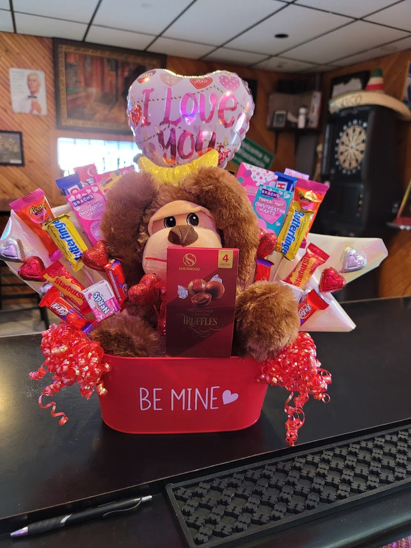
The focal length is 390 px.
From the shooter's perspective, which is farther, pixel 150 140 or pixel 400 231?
pixel 400 231

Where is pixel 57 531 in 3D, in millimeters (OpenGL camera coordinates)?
(-163, -285, -432)

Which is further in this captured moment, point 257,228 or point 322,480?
point 257,228

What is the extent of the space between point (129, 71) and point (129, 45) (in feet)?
0.75

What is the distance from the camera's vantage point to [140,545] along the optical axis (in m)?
0.42

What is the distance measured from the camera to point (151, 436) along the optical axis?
1.92ft

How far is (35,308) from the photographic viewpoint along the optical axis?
344 cm

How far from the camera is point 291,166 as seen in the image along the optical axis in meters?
4.77

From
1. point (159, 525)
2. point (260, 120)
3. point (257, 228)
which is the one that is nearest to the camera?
point (159, 525)

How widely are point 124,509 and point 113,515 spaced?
1 cm

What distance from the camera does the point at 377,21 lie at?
274cm

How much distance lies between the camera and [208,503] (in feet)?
1.51

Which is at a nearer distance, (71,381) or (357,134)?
(71,381)

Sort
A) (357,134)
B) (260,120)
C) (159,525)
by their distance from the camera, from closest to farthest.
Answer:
(159,525) → (357,134) → (260,120)

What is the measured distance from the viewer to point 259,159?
4.44 meters

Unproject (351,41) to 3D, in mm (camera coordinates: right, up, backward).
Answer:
(1193, 1901, -3186)

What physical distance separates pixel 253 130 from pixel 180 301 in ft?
14.2

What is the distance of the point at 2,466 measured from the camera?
51 centimetres

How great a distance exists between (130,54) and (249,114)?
3527mm

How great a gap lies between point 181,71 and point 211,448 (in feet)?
13.5

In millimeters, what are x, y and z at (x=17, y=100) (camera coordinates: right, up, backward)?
(-1721, 1592, -3574)

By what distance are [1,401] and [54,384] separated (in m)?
0.23

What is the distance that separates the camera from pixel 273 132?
4570 mm
